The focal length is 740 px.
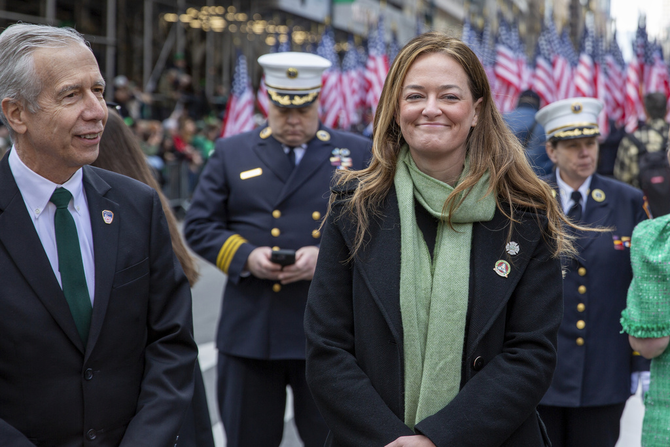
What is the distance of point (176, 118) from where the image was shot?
20516mm

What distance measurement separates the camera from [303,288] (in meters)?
4.11

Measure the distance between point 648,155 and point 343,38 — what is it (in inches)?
1349

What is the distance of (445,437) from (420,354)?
264 millimetres

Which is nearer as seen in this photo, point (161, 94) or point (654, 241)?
point (654, 241)

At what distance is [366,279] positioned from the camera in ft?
7.81

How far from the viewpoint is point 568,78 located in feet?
51.5

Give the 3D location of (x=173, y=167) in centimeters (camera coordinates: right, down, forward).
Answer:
(-367, -127, 1678)

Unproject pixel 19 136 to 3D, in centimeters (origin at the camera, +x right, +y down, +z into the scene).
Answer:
(-104, -29, 243)

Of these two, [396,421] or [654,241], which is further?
[654,241]

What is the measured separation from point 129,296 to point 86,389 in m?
0.33

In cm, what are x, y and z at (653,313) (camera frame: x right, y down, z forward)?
(124, 35, 288)

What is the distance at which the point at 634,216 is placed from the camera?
12.4 ft

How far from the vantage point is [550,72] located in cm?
1520

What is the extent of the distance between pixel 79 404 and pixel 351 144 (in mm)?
2457

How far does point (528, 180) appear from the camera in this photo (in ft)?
8.30

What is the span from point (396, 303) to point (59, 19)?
19.3 metres

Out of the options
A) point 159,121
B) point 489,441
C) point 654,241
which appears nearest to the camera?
point 489,441

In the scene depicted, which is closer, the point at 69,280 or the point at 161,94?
the point at 69,280

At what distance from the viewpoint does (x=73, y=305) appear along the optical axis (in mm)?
2381

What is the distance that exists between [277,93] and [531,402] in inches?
98.3

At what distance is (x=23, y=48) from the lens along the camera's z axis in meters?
2.32

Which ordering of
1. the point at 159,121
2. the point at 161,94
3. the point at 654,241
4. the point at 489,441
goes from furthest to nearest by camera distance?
the point at 161,94, the point at 159,121, the point at 654,241, the point at 489,441
